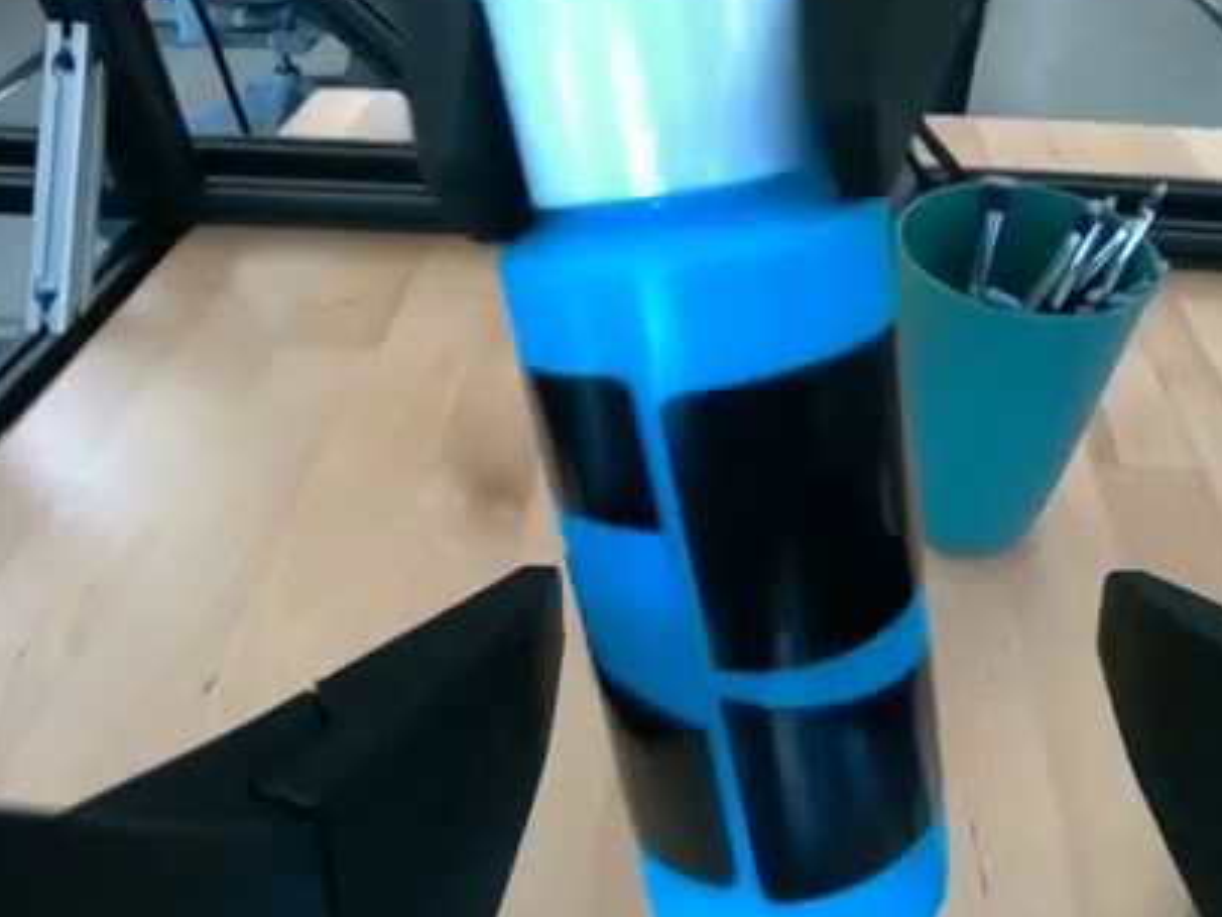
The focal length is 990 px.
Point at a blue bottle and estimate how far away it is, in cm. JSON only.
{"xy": [700, 279], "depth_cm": 7.0}
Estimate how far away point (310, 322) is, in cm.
48.3
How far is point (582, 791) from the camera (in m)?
0.305
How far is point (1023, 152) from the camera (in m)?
0.636
